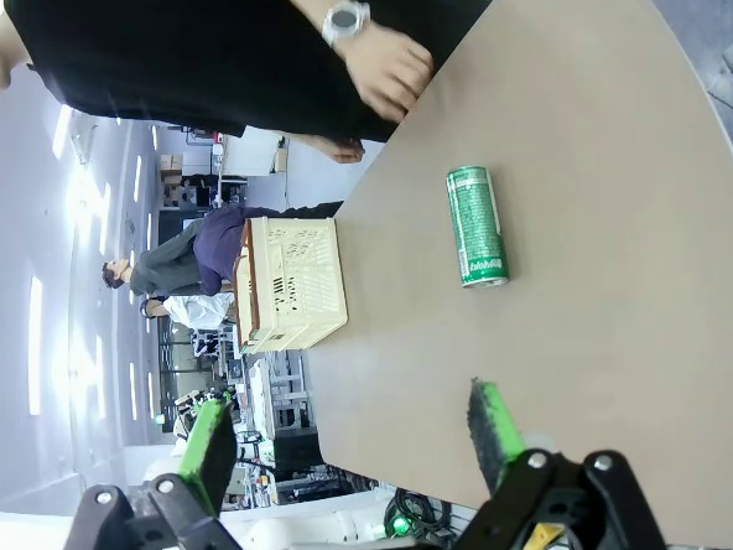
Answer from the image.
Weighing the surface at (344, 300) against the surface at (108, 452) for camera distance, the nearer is the surface at (344, 300).
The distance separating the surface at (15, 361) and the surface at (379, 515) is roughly 2.7 m.
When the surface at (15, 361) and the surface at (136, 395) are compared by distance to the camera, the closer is the surface at (15, 361).
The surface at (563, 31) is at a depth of 0.4 m.
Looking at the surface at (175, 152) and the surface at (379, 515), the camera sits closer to the surface at (379, 515).
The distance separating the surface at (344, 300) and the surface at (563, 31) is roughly 0.7 m.
